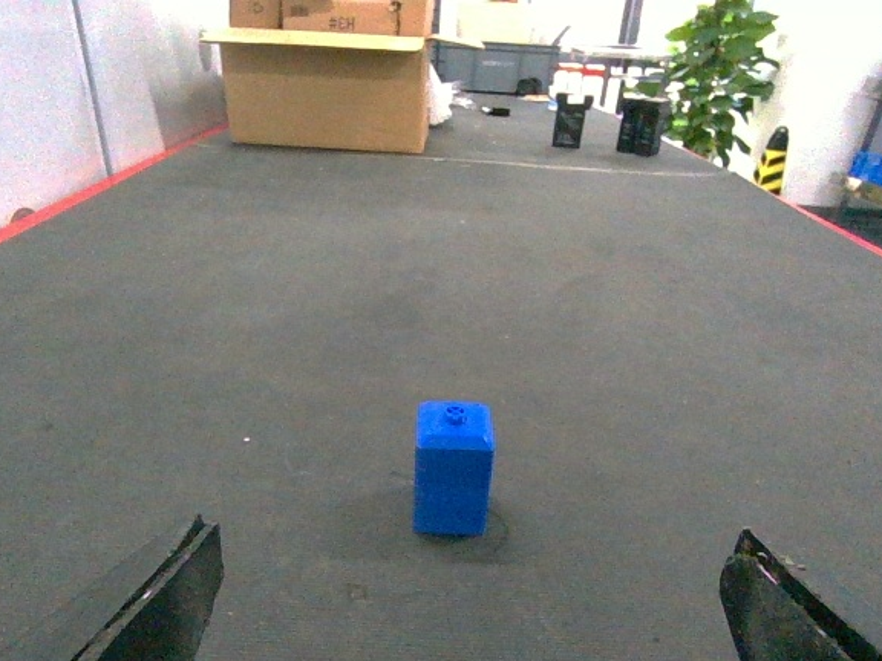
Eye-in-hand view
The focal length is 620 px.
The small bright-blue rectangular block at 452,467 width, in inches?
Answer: Approximately 1.8 in.
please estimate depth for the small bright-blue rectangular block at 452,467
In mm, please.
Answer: Approximately 356 mm.
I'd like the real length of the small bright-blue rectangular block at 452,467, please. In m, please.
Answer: Approximately 0.083 m.
